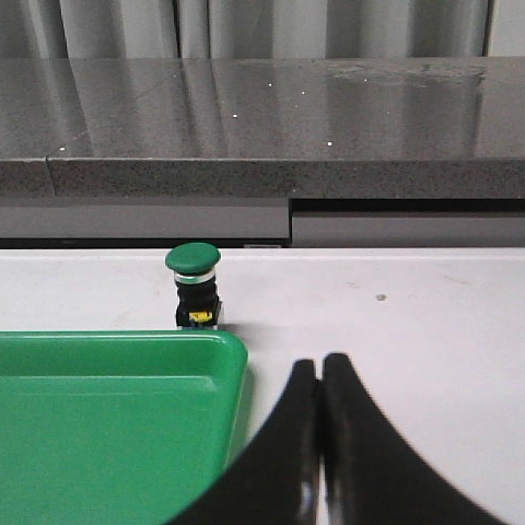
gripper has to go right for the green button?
No.

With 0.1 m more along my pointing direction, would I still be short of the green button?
Yes.

